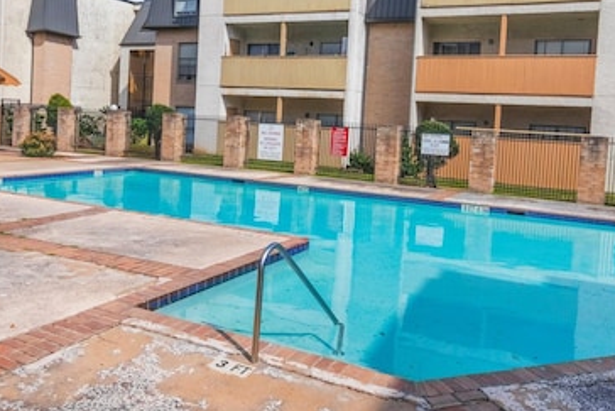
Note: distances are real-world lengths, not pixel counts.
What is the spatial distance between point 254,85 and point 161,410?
21617 mm

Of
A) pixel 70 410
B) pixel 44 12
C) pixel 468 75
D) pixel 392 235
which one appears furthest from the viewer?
pixel 44 12

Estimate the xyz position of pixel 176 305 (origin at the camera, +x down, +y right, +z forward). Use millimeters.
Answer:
(1077, -1436, 6546)

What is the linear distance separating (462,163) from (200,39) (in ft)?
41.4

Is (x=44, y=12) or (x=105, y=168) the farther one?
(x=44, y=12)

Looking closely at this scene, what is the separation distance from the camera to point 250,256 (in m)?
8.49

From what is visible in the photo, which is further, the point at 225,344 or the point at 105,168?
the point at 105,168

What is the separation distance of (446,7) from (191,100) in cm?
1282

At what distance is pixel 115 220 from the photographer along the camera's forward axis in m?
10.7

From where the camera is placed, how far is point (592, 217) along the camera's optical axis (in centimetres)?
1458

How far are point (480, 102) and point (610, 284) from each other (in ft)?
38.4

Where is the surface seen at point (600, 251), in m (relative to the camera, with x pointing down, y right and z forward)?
(0.88, 5.83, 12.27)

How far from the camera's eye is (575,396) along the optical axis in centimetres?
457

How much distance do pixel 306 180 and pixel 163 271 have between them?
11745 millimetres

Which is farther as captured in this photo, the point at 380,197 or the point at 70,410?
the point at 380,197

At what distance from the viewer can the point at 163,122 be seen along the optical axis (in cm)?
2247

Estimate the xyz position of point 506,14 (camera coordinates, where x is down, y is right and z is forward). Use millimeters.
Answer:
(-6439, 6661, 19861)

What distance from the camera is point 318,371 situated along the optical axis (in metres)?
4.66

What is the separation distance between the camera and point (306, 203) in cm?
1600

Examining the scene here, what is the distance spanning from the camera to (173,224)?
10745 mm

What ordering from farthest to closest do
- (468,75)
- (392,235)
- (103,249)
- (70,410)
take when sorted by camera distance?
(468,75) → (392,235) → (103,249) → (70,410)

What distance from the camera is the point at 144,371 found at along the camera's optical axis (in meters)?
4.50

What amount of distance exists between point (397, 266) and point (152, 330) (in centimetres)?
592
